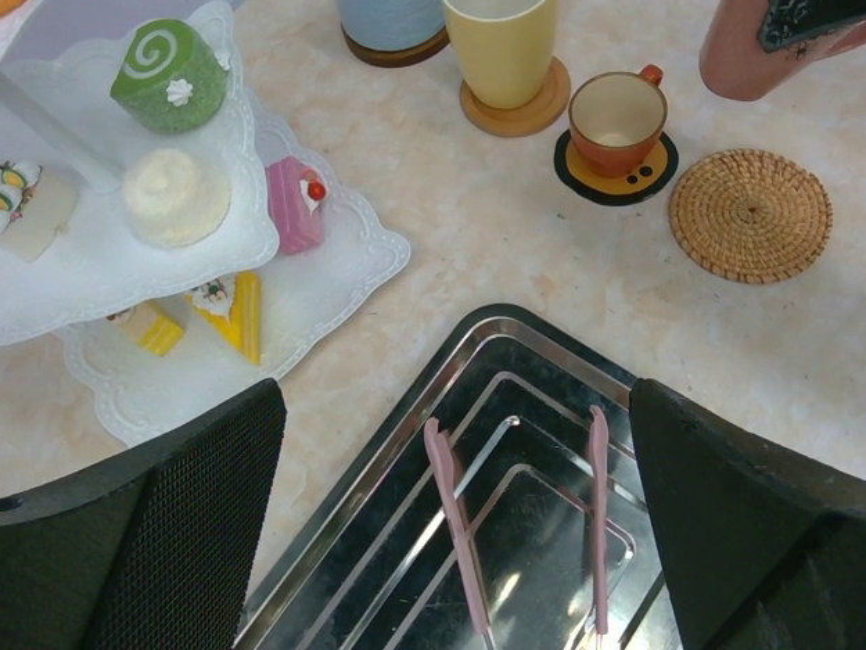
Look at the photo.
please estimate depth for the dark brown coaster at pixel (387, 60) 52.3 centimetres or so.
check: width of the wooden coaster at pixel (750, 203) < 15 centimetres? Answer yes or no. Yes
